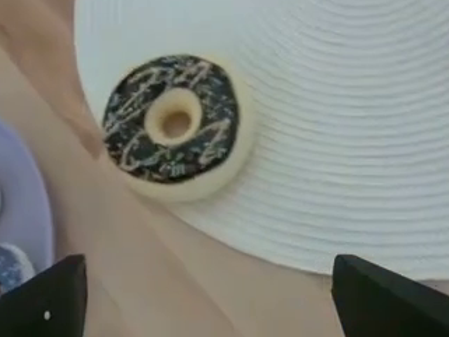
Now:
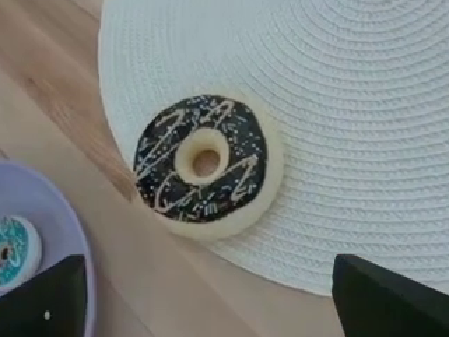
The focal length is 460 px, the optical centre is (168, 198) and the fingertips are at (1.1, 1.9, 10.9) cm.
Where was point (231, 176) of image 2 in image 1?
[202, 138]
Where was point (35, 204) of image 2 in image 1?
out of view
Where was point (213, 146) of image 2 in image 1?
[185, 107]
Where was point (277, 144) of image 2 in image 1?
[250, 111]
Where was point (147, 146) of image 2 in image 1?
[118, 102]
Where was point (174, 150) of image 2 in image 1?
[145, 108]
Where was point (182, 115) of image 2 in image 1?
[156, 73]
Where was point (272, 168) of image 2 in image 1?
[242, 134]
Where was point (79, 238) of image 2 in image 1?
[40, 192]
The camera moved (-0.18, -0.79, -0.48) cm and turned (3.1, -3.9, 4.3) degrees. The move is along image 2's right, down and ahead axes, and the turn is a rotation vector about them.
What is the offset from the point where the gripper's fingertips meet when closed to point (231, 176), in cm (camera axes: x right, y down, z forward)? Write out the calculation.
In image 1: (202, 138)
Lens distortion: small
Without the rotation = (202, 138) rotated by (-3.1, 3.9, -4.3) degrees = (230, 159)
Disparity in y = 159 - 176 = -17 px
Pixels from centre = 159 - 198 = -39 px
Depth = (focal length · move down - pixels from centre · move ahead) / disparity = (460 · (-0.79) - (-39) · (-0.48)) / (-17) = (-363.4 - 18.72) / (-17) = -382.12 / (-17) = 22.5 cm
Right of the camera = (x - centre x) · depth / focal length = (231 - 168) · 22.5 / 460 = 3.1 cm
Down from the camera = (y - centre y) · depth / focal length = (176 - 198) · 22.5 / 460 = -1.1 cm
From the fingertips = (right, down, depth) - fingertips = (3.1, -1.1, 22.5) - (1.1, 1.9, 10.9) = (2.0, -3.0, 11.6) cm
Would closing now pinch that exact spot? no
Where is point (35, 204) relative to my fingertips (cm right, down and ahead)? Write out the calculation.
In image 1: out of view, so can't triangulate
Estimated depth ≈ 30.8 cm
Right of the camera = (x - centre x) · depth / focal length = (35 - 168) · 30.8 / 460 = -8.9 cm
Down from the camera = (y - centre y) · depth / focal length = (204 - 198) · 30.8 / 460 = 0.4 cm
From the fingertips = (right, down, depth) - fingertips = (-8.9, 0.4, 30.8) - (1.1, 1.9, 10.9) = (-10.0, -1.5, 19.9) cm
Would closing now pinch that exact spot? no
